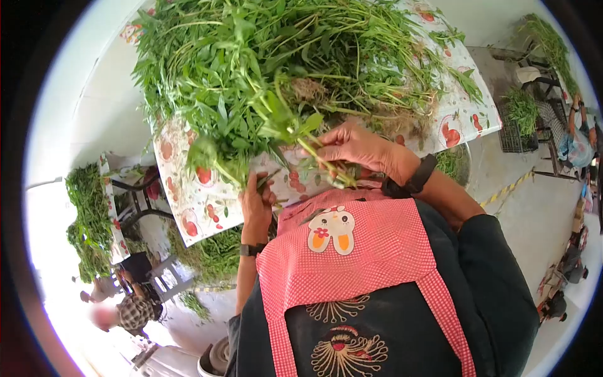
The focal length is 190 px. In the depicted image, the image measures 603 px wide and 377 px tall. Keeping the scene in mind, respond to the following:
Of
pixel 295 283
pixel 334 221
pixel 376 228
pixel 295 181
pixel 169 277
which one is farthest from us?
pixel 169 277

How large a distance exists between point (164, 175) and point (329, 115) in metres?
0.621

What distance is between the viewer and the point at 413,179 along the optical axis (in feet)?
0.906

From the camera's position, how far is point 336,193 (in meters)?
0.390

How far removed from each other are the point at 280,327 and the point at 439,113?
60.3 cm

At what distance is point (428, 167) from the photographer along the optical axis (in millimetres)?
268

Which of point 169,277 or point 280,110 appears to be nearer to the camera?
point 280,110

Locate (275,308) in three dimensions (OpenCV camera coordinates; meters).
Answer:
(-0.048, 0.128, 0.181)

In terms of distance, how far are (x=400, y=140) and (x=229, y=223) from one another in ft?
1.827

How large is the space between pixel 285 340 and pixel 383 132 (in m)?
0.482

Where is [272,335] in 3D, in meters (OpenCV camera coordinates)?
(-0.048, 0.148, 0.155)

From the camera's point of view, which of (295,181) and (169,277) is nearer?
(295,181)

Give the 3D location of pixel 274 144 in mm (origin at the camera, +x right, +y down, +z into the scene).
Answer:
(-117, -125, 492)

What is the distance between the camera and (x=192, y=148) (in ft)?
1.219

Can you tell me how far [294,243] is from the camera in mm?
240

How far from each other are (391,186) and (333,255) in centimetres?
18.6

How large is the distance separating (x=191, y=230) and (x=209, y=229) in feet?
0.269

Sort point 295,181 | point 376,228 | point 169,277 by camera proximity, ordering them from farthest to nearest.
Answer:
point 169,277 → point 295,181 → point 376,228

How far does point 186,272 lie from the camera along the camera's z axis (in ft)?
4.990

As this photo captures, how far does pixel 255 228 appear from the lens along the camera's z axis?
0.366 m

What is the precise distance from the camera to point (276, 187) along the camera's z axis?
20.24 inches

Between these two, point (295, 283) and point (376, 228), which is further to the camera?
point (376, 228)

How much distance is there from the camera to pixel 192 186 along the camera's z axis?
53.9cm
